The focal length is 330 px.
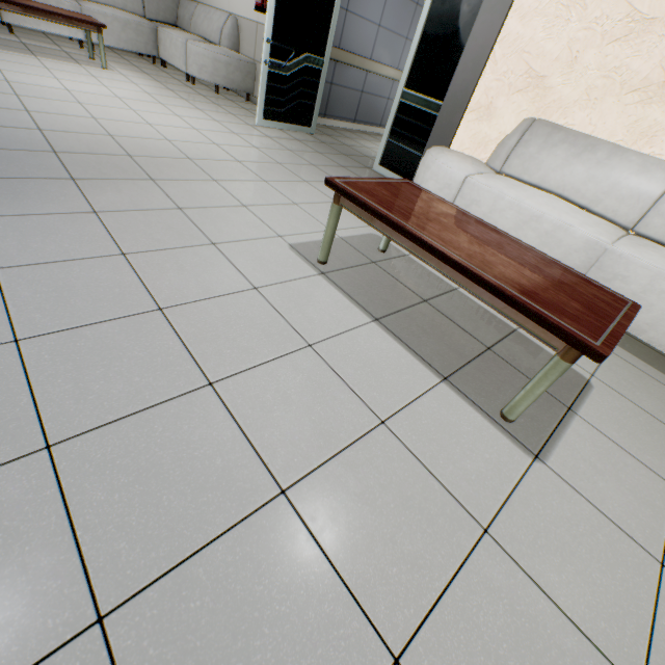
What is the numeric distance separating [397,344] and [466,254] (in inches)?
22.2

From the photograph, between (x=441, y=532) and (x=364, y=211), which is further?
(x=364, y=211)

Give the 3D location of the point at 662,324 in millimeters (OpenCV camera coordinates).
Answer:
(2188, -52, 2205)

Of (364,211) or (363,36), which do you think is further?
(363,36)

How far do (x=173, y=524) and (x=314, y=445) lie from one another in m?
0.49

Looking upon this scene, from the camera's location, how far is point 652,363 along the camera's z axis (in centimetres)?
242

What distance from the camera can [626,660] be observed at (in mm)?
958

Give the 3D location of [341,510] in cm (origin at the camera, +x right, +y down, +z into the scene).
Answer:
(3, 57, 107)

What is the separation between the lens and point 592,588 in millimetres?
1087

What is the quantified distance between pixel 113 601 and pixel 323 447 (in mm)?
683

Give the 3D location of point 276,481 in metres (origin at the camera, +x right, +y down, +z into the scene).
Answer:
(-0.18, 0.48, 1.08)

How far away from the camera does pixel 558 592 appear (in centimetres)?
105

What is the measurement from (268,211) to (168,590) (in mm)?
2451

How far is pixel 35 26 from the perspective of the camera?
5.25 metres

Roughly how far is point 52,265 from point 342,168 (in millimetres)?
3538

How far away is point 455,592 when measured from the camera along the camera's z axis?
0.97 metres

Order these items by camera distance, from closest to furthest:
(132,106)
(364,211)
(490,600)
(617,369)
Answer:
(490,600)
(364,211)
(617,369)
(132,106)

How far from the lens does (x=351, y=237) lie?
2.71 meters

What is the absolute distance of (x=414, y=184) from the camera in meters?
2.33

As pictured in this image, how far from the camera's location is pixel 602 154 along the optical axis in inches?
107

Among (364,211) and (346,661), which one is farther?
(364,211)

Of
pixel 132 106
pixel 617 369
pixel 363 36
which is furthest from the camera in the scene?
pixel 363 36

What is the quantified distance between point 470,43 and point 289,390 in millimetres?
4008
